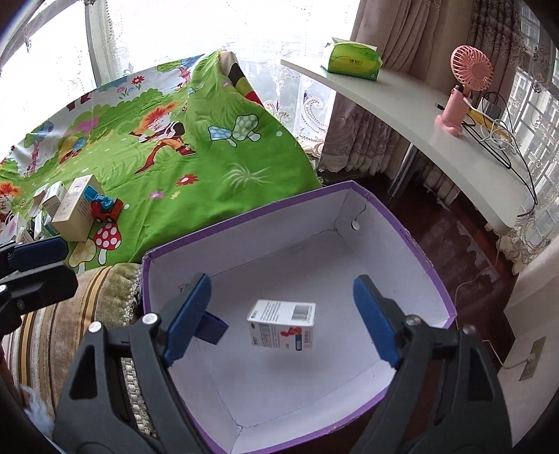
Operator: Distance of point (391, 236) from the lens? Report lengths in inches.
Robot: 10.6 inches
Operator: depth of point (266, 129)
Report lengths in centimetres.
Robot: 33.4 centimetres
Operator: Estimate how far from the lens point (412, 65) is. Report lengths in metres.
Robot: 0.665 metres
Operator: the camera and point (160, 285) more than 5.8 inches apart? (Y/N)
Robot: Y
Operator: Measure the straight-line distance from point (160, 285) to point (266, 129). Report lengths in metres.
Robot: 0.282 metres
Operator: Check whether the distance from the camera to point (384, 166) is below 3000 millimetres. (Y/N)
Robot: Y
